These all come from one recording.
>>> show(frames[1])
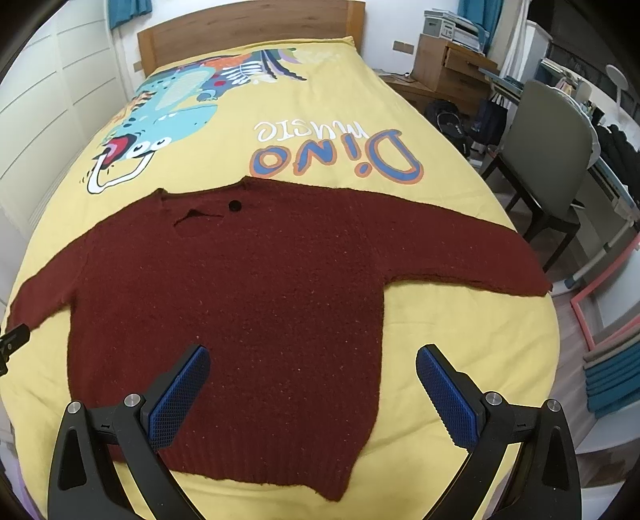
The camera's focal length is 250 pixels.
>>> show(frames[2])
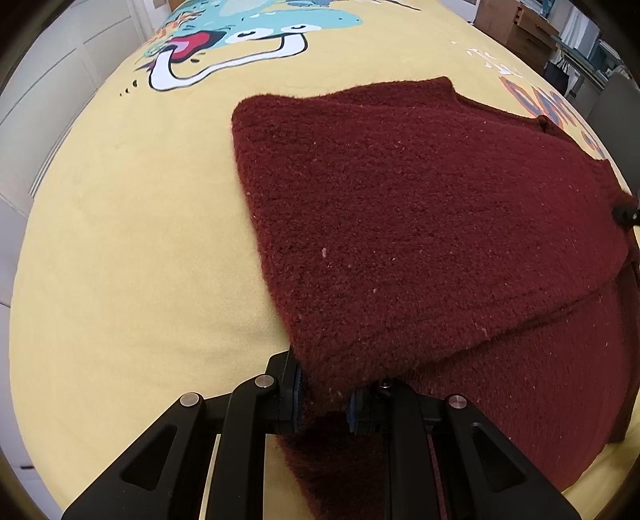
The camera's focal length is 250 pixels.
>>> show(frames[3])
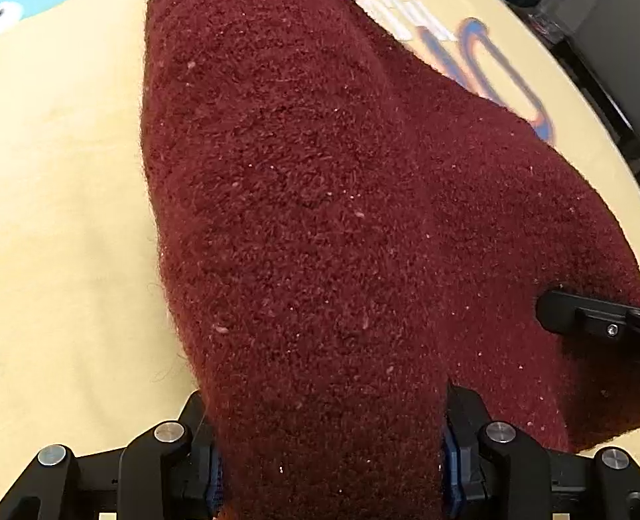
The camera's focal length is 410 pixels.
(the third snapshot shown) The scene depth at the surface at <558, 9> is 140.5cm.
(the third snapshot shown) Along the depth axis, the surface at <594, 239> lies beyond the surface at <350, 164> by 5.1cm.
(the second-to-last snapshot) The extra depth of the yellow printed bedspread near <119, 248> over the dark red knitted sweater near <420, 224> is 2.6cm.
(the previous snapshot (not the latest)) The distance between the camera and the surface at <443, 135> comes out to 13.3cm.
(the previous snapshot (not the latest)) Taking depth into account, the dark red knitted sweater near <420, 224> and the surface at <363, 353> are 6.6cm apart.
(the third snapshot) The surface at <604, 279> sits 14.2cm from the camera.
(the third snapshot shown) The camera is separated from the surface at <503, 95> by 40.4cm.
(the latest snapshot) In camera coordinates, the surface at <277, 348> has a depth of 7.7cm.
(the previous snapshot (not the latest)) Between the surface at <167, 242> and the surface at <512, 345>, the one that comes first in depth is the surface at <512, 345>.
